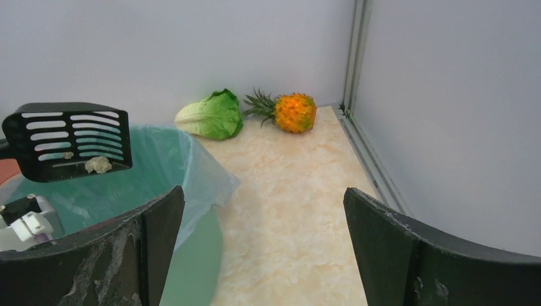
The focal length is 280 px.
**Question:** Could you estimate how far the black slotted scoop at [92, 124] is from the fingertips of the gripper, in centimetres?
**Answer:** Roughly 28.9 centimetres.

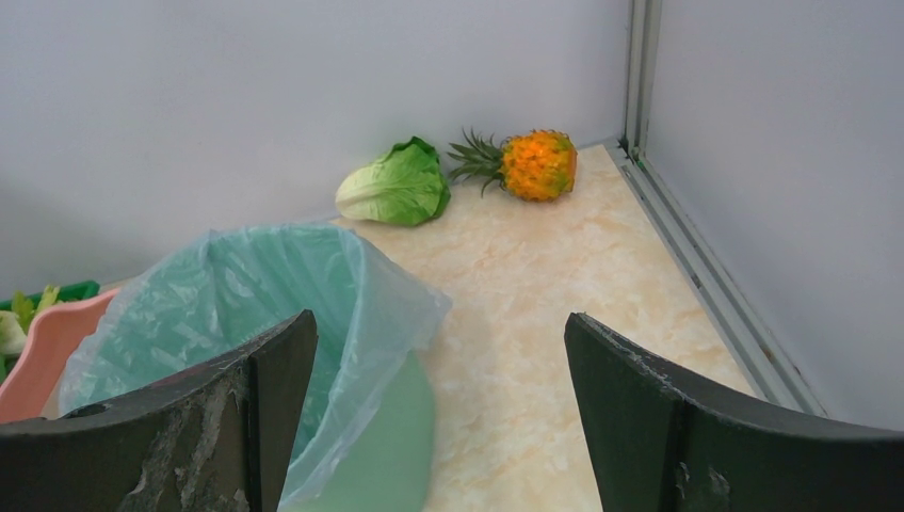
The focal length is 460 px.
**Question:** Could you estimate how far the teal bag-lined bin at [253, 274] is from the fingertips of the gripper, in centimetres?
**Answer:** Roughly 31.9 centimetres.

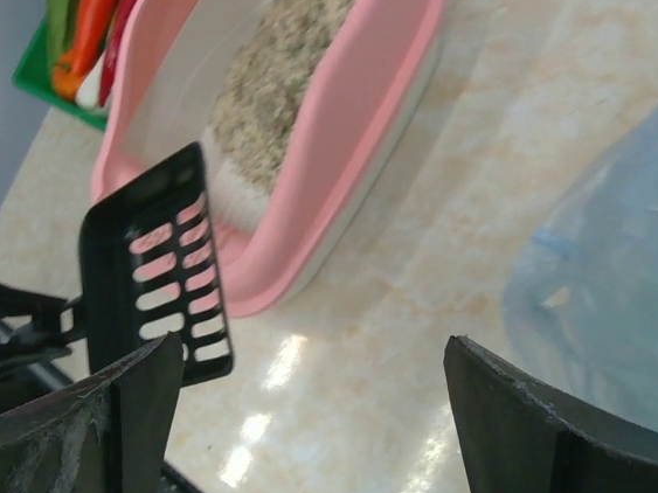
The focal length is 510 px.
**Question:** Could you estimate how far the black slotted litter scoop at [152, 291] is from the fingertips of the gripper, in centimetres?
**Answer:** Roughly 14.5 centimetres.

